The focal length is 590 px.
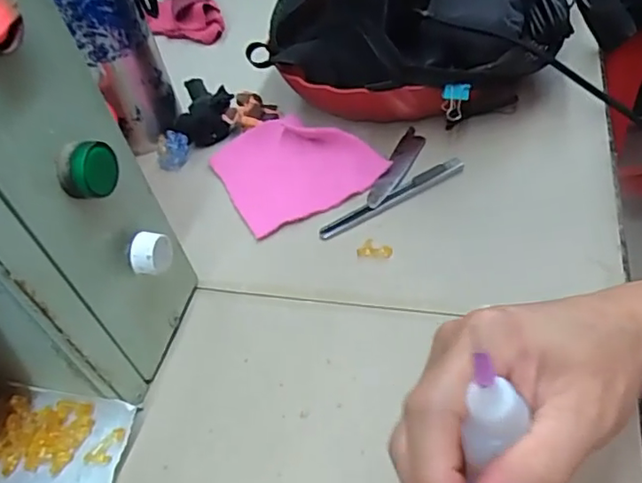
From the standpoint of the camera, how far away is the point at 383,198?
44.2cm

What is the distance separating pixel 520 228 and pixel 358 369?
15.9 centimetres

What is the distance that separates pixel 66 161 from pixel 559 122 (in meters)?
0.37

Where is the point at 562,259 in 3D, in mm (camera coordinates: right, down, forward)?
(158, 12, 383)

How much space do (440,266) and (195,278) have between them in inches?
6.72

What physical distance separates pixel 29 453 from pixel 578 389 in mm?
286

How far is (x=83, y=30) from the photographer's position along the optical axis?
46.0 centimetres

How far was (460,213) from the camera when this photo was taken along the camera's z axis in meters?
0.43

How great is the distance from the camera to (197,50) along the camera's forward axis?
681mm

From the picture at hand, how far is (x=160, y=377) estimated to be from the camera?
14.67 inches

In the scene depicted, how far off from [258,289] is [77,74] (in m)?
0.18

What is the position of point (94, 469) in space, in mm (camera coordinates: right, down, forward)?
(-124, 125, 321)

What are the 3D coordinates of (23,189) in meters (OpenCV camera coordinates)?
(-0.133, -0.023, 0.262)

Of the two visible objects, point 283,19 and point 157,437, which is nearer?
point 157,437

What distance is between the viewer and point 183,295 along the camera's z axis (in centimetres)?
40.0

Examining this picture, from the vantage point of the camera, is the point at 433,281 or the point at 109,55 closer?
the point at 433,281

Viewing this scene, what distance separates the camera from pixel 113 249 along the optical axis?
0.33 meters

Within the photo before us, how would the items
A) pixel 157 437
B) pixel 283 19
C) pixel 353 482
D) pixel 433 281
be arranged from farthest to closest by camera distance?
pixel 283 19, pixel 433 281, pixel 157 437, pixel 353 482

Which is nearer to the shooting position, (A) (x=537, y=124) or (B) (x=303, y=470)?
(B) (x=303, y=470)

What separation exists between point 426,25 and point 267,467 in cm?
38.3

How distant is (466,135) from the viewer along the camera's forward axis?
48.2 centimetres

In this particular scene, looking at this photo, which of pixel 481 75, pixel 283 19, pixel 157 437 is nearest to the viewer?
pixel 157 437

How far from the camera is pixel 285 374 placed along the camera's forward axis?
0.36 metres
